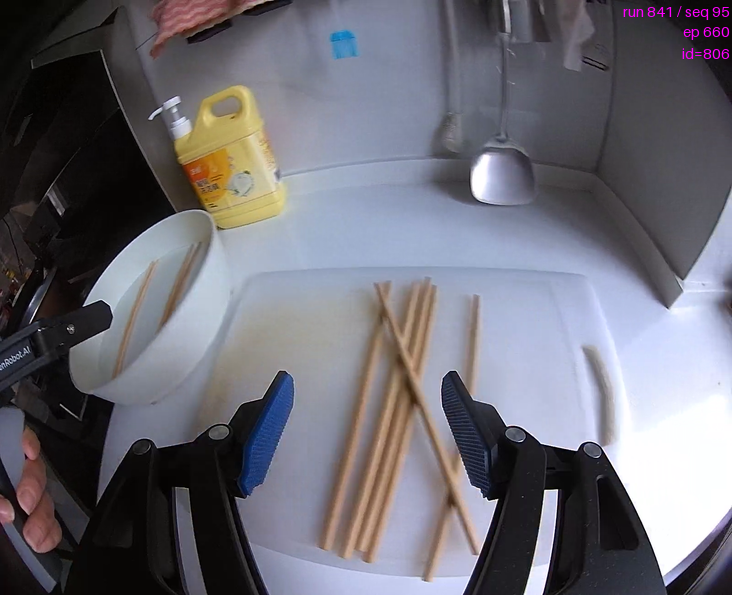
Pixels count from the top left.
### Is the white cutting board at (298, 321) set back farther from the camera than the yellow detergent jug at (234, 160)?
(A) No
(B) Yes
A

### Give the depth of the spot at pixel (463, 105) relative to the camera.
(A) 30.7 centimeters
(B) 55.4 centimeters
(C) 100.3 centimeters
A

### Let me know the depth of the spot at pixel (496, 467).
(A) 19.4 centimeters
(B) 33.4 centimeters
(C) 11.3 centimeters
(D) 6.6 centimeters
D

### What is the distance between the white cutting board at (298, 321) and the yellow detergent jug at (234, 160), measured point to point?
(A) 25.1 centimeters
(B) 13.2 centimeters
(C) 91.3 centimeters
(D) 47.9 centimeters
A

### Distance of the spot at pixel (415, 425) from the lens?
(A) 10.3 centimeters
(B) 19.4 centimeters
B

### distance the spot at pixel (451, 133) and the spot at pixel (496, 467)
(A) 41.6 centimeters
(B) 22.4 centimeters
A

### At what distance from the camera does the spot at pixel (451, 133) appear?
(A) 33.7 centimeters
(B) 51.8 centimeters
A

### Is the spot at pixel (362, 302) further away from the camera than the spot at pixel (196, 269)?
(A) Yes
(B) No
B

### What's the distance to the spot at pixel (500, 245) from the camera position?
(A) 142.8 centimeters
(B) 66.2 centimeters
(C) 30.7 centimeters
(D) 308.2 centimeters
C

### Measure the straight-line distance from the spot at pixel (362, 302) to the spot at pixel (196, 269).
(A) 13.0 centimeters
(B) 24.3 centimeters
B

